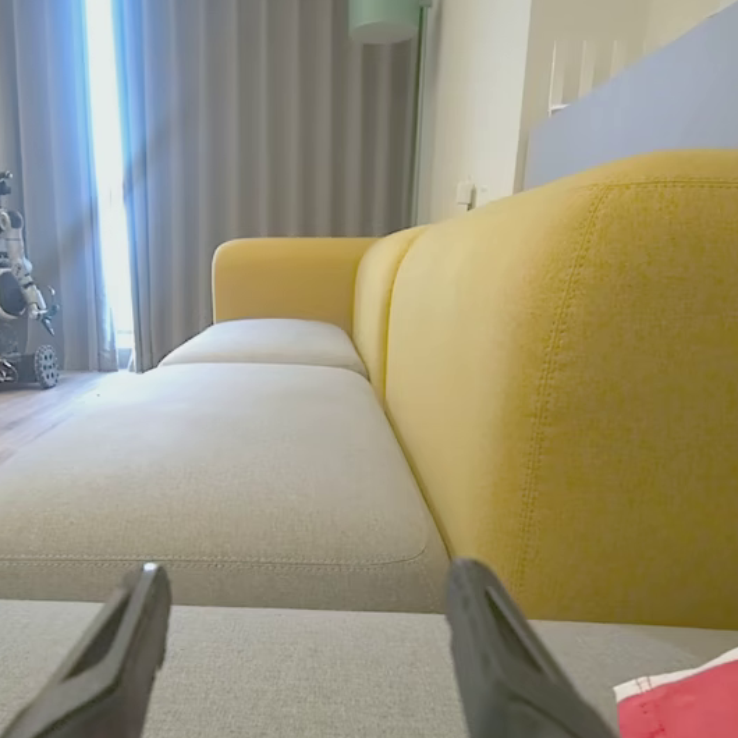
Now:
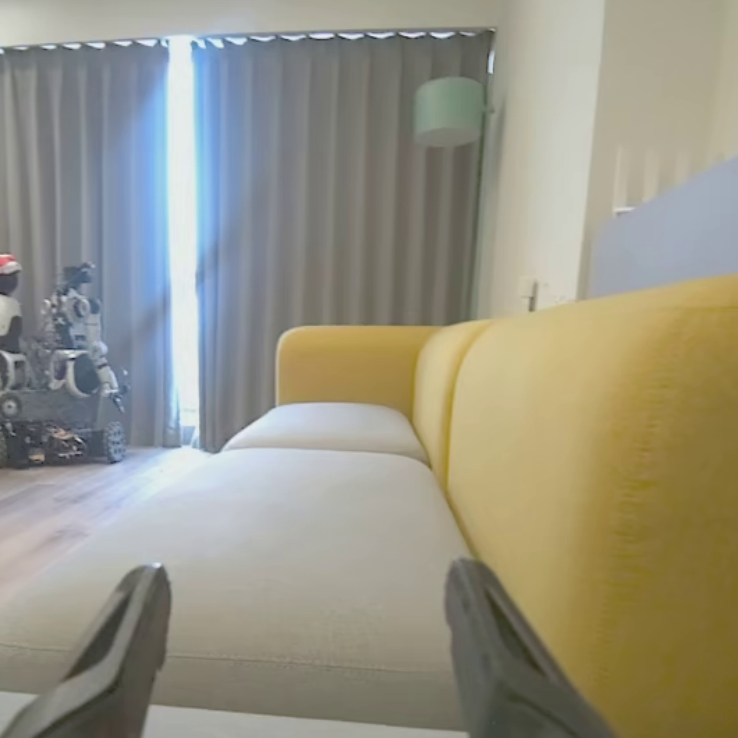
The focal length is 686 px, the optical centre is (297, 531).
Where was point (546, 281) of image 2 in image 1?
[484, 186]
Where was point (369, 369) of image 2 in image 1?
[308, 284]
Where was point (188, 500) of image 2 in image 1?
[120, 414]
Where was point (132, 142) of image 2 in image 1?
[47, 37]
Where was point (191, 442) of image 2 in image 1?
[128, 365]
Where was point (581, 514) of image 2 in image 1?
[502, 400]
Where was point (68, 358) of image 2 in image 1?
out of view
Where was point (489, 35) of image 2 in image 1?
out of view
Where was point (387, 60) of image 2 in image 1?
out of view
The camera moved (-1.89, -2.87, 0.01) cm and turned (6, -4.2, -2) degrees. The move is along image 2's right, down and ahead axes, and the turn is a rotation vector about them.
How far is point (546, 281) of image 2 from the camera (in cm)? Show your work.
Match in image 1: (484, 186)
Lens distortion: small
With the camera's turn undone = (484, 186) rotated by (-6, 4.2, 2) degrees = (540, 272)
Parallax in y = 272 − 281 = -9 px, too small to triangulate
Depth by eye ≈ 204.2 cm
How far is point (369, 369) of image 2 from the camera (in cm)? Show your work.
Match in image 1: (308, 284)
Lens distortion: small
With the camera's turn undone = (308, 284) rotated by (-6, 4.2, 2) degrees = (365, 363)
Parallax in y = 363 − 369 = -6 px, too small to triangulate
Depth by eye ≈ 284.7 cm
